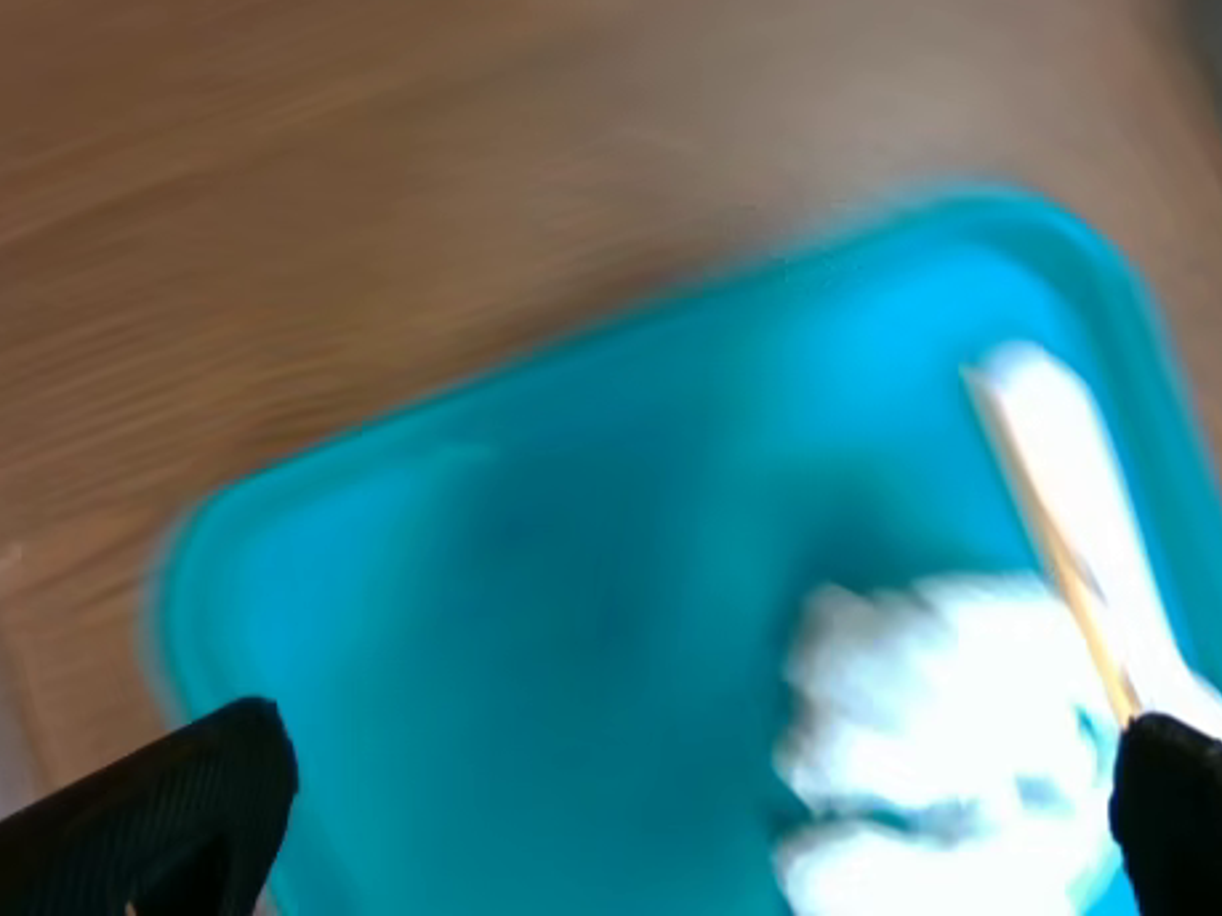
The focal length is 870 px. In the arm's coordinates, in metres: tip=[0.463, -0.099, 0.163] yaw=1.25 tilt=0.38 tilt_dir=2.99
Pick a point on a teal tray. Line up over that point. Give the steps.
Teal tray: at (504, 581)
Spot straight below the gripper: (739, 508)
Error right in the image ≈ -0.072 m
Error up in the image ≈ -0.025 m
Image right, in the arm's axes = (cos(yaw), sin(yaw)) = (cos(1.25), sin(1.25)) = (0.315, 0.949)
Image up, in the arm's axes = (-sin(yaw), cos(yaw)) = (-0.949, 0.315)
Move = error right × image right + error up × image up = -0.072 × (0.315, 0.949) + (-0.025) × (-0.949, 0.315) = (0.001, -0.076) m
Goal = tip + move = (0.463, -0.099) + (0.001, -0.076) = (0.464, -0.175) m
Length of the move = √(0.001² + (-0.076)²) = 0.076 m
Lined up to begin with (within 0.02 m)? 0.076 ≥ 0.02, so no
